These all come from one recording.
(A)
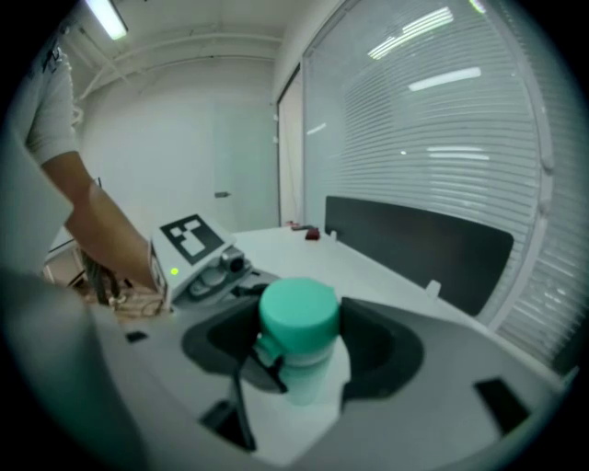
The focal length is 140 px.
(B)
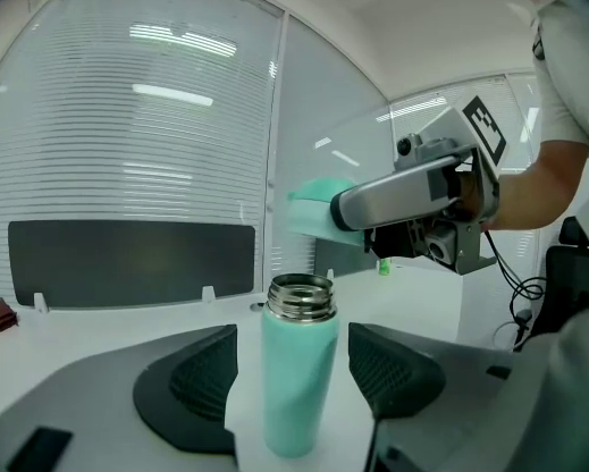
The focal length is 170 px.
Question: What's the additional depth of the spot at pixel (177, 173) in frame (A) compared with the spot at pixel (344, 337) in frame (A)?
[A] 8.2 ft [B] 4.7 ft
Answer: B

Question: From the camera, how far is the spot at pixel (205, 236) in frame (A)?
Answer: 0.4 ft

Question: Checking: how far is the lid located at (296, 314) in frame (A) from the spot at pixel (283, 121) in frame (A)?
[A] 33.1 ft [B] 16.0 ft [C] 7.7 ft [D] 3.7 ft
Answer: C

